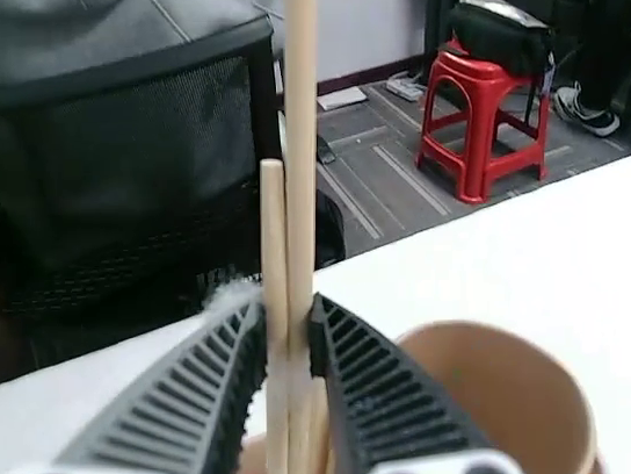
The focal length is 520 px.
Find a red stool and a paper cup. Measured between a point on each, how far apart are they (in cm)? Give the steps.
Red stool: at (483, 80), depth ≈ 163.1 cm
Paper cup: at (516, 393), depth ≈ 20.7 cm
Gap in the image plane ≈ 66.6 cm
Depth gap = 163.1 - 20.7 = 142.4 cm
Straight-line distance = sqrt(gap in the image plane^2 + depth gap^2) = sqrt(66.6^2 + 142.4^2) = 157.2 cm
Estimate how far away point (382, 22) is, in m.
2.610
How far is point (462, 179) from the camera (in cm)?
181.6
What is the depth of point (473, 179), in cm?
179.4
